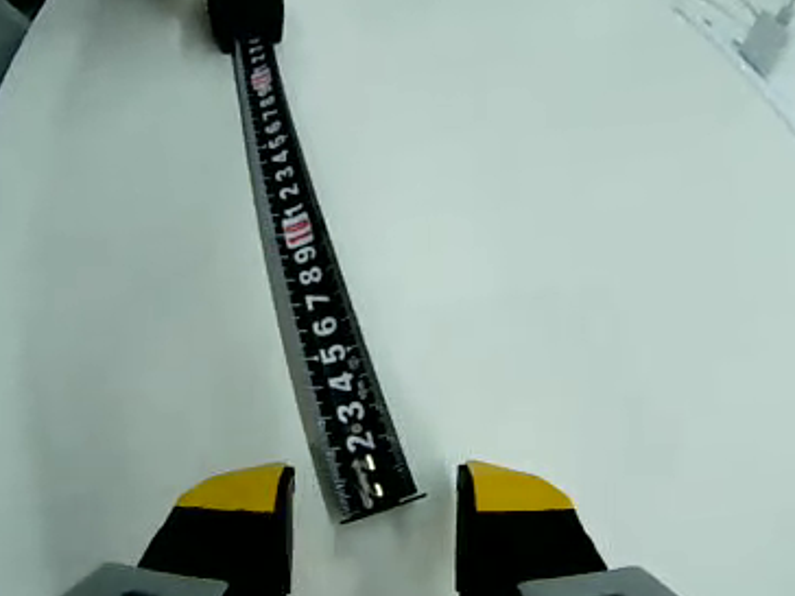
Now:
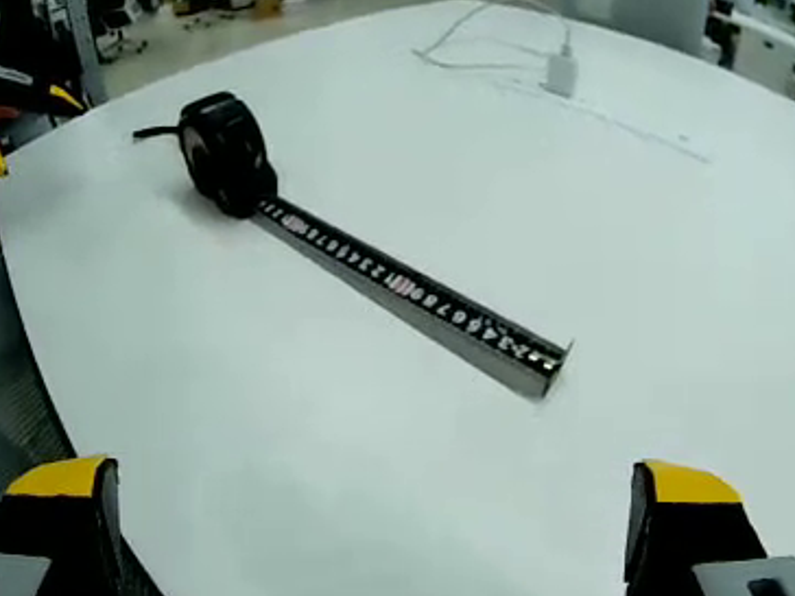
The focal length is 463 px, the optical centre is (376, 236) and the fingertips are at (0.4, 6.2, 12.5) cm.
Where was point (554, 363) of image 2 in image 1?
[387, 496]
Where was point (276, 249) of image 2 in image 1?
[223, 100]
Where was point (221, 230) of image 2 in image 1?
[196, 57]
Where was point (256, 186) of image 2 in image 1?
[259, 21]
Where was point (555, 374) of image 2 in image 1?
[384, 512]
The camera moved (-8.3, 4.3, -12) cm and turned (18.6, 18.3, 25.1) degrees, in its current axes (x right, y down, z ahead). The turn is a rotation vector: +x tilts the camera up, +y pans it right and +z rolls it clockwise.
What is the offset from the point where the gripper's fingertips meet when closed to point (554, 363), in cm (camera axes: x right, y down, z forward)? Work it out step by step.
In image 1: (387, 496)
Lens distortion: large, but it mostly cancels out here
With the camera's turn undone = (387, 496) rotated by (-18.6, -18.3, -25.1) degrees = (405, 739)
Parallax in y = 739 - 363 = 376 px
Pixels from centre = 739 - 236 = 503 px
Depth = (focal length · move down - pixels from centre · move ahead) / parallax = (463 · 4.3 - 503 · (-12)) / 376 = (1990.9 - (-6036)) / 376 = 8026.9 / 376 = 21.3 cm
Right of the camera ≈ 8.9 cm
Down from the camera ≈ 6.3 cm
From the fingertips = (right, down, depth) - fingertips = (8.9, 6.3, 21.3) - (0.4, 6.2, 12.5) = (8.5, 0.1, 8.8) cm
If I closed now, would that point be between the fingertips? no
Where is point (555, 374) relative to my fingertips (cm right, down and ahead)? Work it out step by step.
In image 1: (384, 512)
Lens distortion: large, but it mostly cancels out here
With the camera's turn undone = (384, 512) rotated by (-18.6, -18.3, -25.1) degrees = (412, 765)
Parallax in y = 765 - 374 = 391 px
Pixels from centre = 765 - 236 = 529 px
Depth = (focal length · move down - pixels from centre · move ahead) / parallax = (463 · 4.3 - 529 · (-12)) / 391 = (1990.9 - (-6348)) / 391 = 8338.9 / 391 = 21.3 cm
Right of the camera ≈ 9.0 cm
Down from the camera ≈ 6.9 cm
From the fingertips = (right, down, depth) - fingertips = (9.0, 6.9, 21.3) - (0.4, 6.2, 12.5) = (8.6, 0.7, 8.8) cm
If I closed now, would that point be between the fingertips? no
